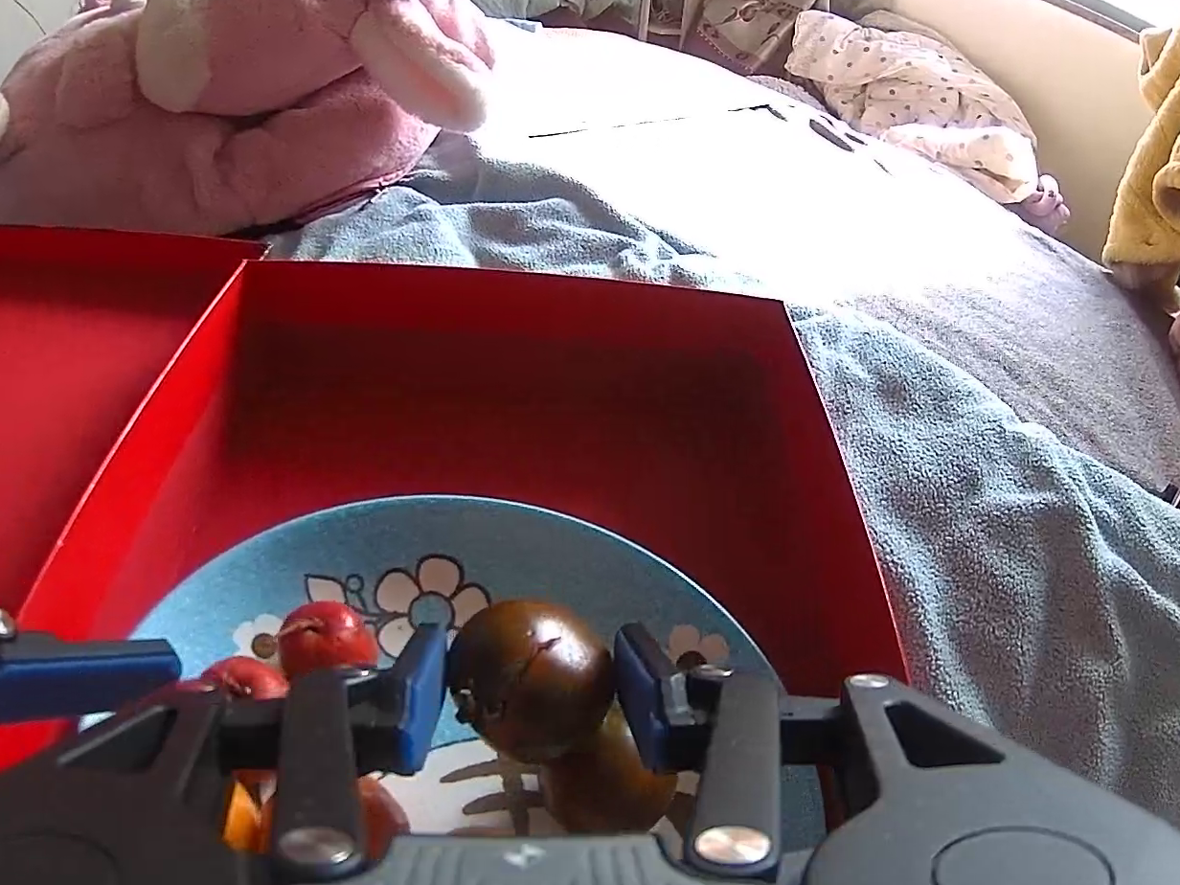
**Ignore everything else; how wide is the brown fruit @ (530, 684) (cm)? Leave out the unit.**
3

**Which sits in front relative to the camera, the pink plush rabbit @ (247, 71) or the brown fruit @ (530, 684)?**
brown fruit

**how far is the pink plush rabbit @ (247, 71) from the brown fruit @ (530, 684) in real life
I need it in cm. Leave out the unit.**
40

